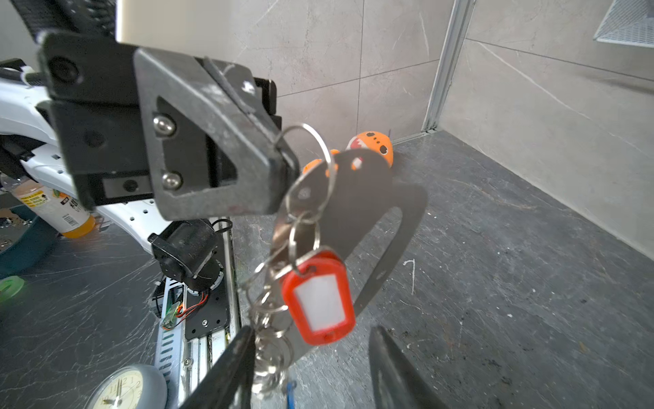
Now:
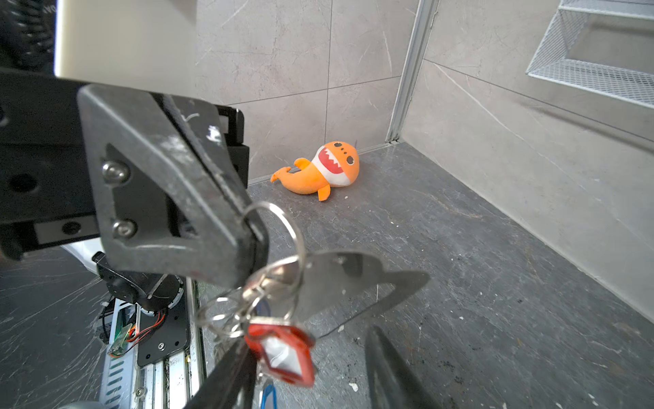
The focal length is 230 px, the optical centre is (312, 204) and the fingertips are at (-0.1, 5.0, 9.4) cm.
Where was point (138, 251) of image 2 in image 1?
[183, 198]
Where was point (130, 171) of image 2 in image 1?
[177, 125]
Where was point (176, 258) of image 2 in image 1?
[216, 199]
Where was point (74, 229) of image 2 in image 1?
[133, 187]
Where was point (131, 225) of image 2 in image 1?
[178, 178]
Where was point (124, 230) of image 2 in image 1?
[172, 182]
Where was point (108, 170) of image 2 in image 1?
[158, 124]
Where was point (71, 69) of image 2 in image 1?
[129, 36]
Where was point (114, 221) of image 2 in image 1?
[164, 172]
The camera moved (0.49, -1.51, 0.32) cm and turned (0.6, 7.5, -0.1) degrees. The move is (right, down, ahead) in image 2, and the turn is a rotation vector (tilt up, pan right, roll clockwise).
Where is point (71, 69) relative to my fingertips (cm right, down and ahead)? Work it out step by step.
In image 1: (129, 36)
Lens distortion: small, but non-square pixels can throw off triangulation
Estimated depth ≈ 8.9 cm
Right of the camera ≈ -9.4 cm
Down from the camera ≈ -5.0 cm
Offset = (right, down, depth) - fingertips = (-9.4, -5.0, 8.9) - (-0.1, 5.0, 9.4) = (-9.3, -10.0, -0.5) cm
Is that point where the fingertips would close? no
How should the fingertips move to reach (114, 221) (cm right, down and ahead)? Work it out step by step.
In image 1: (164, 172)
Lens distortion: small, but non-square pixels can throw off triangulation
Estimated depth ≈ 8.6 cm
Right of the camera = (x - centre x) × depth / focal length = (114 - 312) × 8.6 / 230 = -7.4 cm
Down from the camera = (y - centre y) × depth / focal length = (221 - 204) × 8.6 / 230 = 0.6 cm
Offset = (right, down, depth) - fingertips = (-7.4, 0.6, 8.6) - (-0.1, 5.0, 9.4) = (-7.3, -4.4, -0.8) cm
Is that point where the fingertips would close? no
